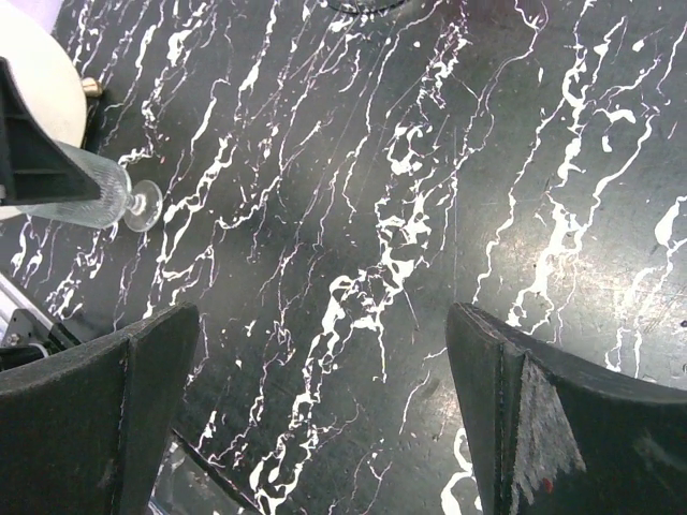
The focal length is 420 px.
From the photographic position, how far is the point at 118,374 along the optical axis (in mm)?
92

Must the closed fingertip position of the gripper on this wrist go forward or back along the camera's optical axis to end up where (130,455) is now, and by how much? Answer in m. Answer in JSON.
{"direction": "back", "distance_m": 0.051}

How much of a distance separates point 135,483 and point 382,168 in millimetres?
288

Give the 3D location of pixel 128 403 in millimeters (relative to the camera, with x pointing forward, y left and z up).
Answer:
(97, 50, -33)

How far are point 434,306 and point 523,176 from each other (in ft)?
0.37

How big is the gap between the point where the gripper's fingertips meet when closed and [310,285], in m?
0.21

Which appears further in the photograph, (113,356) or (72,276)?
(72,276)

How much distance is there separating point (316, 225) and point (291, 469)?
206mm

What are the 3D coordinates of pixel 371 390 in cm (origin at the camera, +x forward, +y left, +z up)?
(32.8, -2.1, -10.0)

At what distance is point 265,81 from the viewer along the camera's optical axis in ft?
1.34

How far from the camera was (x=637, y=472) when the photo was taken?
60 mm

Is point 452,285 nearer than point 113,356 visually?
No

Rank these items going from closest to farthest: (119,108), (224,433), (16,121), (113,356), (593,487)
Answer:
(593,487)
(113,356)
(16,121)
(224,433)
(119,108)

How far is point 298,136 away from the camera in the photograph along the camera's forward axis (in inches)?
15.13

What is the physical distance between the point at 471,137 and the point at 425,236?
8.2cm

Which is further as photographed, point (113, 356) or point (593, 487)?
point (113, 356)

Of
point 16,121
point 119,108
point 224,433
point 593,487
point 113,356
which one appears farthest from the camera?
point 119,108

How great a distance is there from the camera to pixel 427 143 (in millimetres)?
331

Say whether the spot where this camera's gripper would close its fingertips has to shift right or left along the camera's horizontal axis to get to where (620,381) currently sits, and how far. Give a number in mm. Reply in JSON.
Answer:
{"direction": "right", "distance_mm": 59}

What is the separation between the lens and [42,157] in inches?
12.46

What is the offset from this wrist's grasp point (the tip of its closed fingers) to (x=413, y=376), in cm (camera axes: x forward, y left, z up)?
(16.7, -6.0, -6.9)

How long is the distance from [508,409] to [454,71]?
0.30 metres

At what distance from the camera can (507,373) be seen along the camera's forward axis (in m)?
0.10

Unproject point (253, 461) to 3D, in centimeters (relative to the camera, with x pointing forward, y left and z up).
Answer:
(36.8, 7.9, -17.6)

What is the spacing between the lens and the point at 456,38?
0.33 m

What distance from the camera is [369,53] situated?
0.36 m
